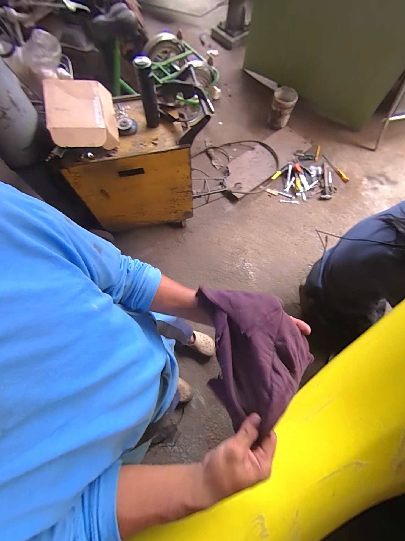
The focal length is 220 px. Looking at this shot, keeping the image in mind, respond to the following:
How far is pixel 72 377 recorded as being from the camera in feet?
0.703

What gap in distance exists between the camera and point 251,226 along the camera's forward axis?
163.8 centimetres

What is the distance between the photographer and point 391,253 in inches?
26.99

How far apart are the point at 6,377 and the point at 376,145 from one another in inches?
107.19

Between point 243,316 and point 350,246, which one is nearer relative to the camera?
point 243,316

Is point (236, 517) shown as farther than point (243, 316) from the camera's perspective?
Yes

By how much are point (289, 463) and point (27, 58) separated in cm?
188.2

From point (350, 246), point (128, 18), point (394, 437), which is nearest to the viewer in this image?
point (394, 437)

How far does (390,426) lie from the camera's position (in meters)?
0.381

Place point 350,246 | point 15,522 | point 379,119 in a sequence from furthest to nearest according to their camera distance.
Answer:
point 379,119
point 350,246
point 15,522

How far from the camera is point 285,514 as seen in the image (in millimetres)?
397

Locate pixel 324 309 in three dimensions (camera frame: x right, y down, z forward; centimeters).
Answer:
(66.0, 21.4, 119.9)

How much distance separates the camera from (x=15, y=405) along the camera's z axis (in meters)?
0.171

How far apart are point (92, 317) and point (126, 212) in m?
1.197

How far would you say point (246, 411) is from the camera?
311mm

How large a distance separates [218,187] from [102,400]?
1464mm

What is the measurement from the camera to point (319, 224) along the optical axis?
1646 millimetres

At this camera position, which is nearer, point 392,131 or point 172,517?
point 172,517

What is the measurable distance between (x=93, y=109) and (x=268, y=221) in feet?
4.087

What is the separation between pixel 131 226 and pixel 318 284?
123.3 cm

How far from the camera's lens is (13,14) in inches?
40.63

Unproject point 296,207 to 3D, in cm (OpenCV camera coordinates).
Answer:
(72.4, -48.4, 171.4)

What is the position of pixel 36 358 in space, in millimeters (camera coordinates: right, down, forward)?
(-139, 73, 185)
